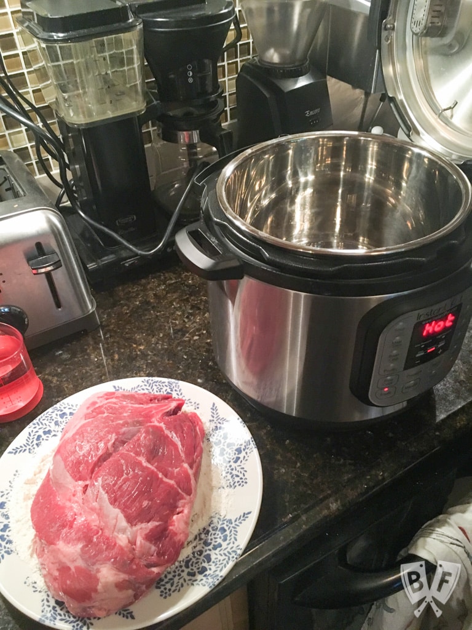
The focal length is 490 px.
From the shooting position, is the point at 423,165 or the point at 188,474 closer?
the point at 188,474

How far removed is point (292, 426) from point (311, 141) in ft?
1.34

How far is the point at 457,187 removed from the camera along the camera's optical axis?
60cm

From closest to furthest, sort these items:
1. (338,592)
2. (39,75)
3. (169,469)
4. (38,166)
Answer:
(169,469) < (338,592) < (39,75) < (38,166)

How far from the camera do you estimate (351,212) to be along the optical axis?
0.81 metres

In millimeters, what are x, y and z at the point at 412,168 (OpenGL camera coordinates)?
(248, 205, -693)

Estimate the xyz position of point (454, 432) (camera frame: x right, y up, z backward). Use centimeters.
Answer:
(29, -15, -65)

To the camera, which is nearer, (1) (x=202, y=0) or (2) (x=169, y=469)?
(2) (x=169, y=469)

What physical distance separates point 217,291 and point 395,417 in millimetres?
302

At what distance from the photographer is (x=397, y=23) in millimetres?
809

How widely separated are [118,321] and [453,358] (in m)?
0.52

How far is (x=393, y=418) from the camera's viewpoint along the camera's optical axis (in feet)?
2.19

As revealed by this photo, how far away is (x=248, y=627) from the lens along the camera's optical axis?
0.79m

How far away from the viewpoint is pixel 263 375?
1.94ft

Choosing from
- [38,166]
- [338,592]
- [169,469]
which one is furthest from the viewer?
[38,166]

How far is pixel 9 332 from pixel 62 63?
0.40 metres

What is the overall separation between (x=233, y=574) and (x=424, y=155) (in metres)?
0.57

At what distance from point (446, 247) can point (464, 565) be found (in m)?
0.44

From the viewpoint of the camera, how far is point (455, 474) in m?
0.77

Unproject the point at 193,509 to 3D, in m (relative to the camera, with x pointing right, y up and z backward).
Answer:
(-0.05, -0.22, -0.55)

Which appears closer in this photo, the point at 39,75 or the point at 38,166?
the point at 39,75

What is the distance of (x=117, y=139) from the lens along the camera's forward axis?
79 centimetres

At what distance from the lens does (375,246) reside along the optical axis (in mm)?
833
